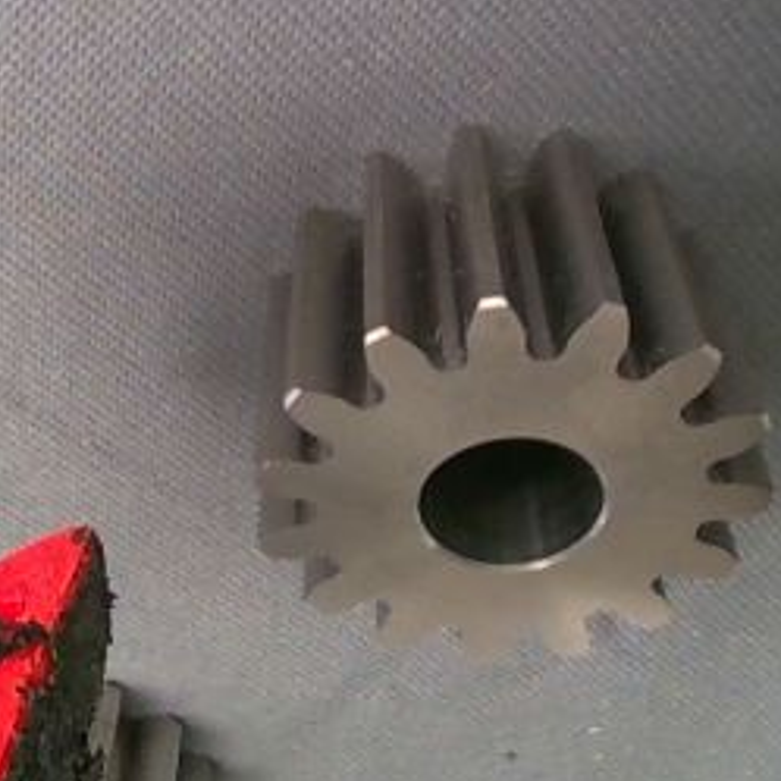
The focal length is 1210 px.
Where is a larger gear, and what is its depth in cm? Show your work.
Location: (512, 497)
Edge pixels: (514, 186), (514, 641)
Apparent span = 641 − 186 = 455 px
True span ≈ 4.1 cm
Distance from the camera = focal length × true span ÷ apparent span = 1210 × 4.1 ÷ 455 = 10.9 cm
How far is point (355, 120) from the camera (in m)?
0.11
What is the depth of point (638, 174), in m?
0.11
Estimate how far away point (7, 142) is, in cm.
10.9
